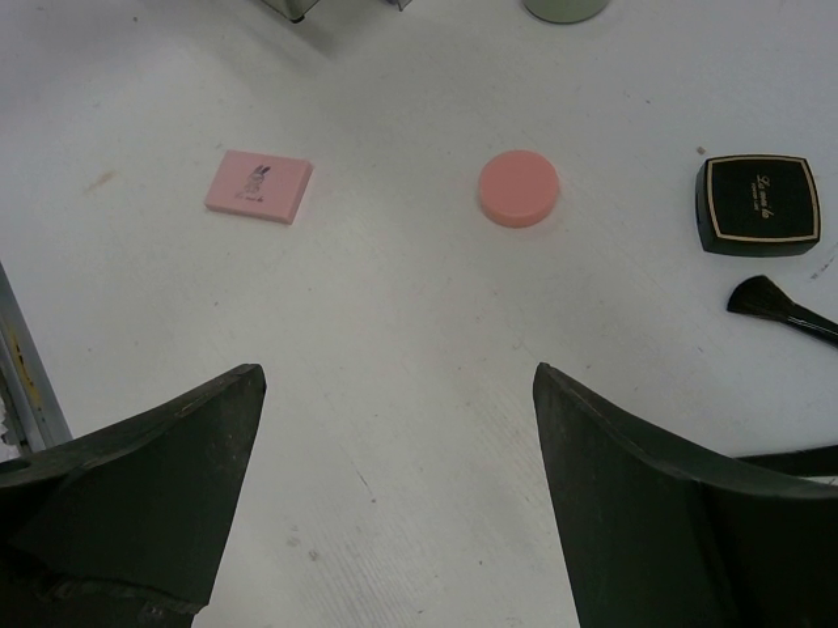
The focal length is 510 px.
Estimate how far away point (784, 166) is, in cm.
33.0
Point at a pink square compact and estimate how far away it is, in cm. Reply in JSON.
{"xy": [259, 186], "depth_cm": 39.7}
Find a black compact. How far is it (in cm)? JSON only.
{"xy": [757, 209], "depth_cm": 32.2}
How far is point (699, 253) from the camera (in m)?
0.34
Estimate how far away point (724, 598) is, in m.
0.06
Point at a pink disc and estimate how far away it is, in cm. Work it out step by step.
Location: (519, 182)
Endpoints: (479, 189), (558, 189)
Apparent span = 558 - 479 = 79 px
Real span ~ 5.4 cm
Depth = focal length * real span / apparent span = 510 * 5.4 / 79 = 34.9 cm
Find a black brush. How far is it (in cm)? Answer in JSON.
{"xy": [757, 300], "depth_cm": 31.5}
